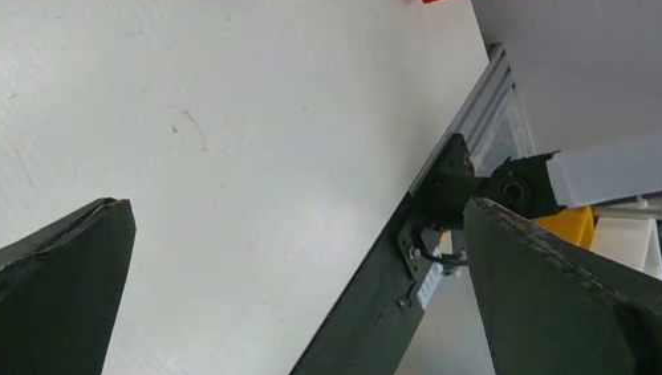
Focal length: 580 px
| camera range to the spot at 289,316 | 0.493 meters. |
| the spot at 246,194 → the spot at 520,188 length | 0.293 meters. |
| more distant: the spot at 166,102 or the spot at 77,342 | The spot at 166,102. |
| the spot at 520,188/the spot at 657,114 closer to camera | The spot at 520,188. |
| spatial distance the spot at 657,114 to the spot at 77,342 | 0.879 meters. |
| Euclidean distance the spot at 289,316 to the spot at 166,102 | 0.212 meters. |
